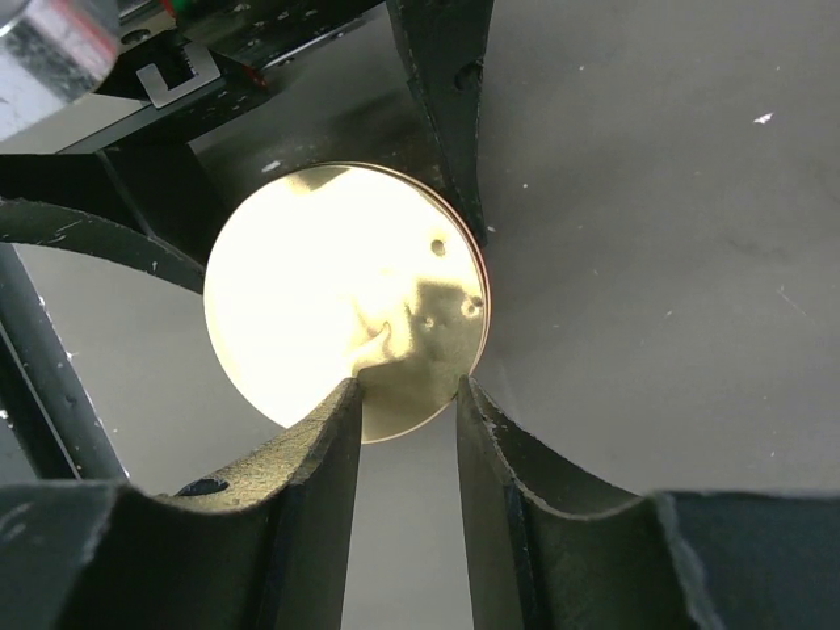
How far sideways must you move the gripper to be aligned with the round gold lid in meters? In the left-right direction, the round gold lid is displaced from the claw by 0.016 m left.
depth from camera for the round gold lid
[meters] From the lens, the round gold lid is about 0.141 m away.
